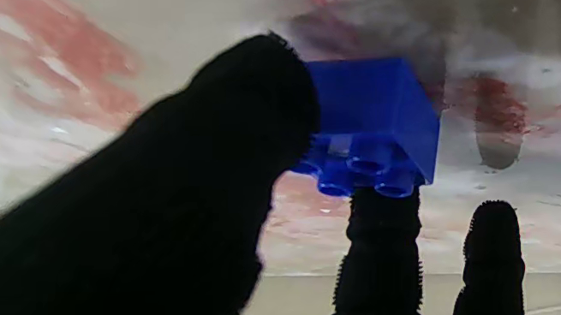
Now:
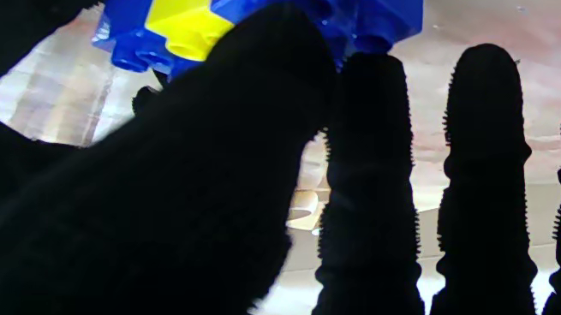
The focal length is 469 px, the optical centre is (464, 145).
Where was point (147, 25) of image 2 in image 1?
moved
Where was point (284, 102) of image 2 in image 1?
on the gripper
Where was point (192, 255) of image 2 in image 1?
on the gripper
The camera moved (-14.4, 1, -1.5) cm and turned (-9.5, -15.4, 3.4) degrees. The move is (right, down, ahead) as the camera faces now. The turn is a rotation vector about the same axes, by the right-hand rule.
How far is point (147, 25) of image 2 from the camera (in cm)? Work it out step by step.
In image 1: it moved, so can't triangulate
Depth ≈ 11.8 cm
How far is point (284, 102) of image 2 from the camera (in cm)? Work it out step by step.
In image 1: it moves with the camera, so can't triangulate
Depth ≈ 7.0 cm
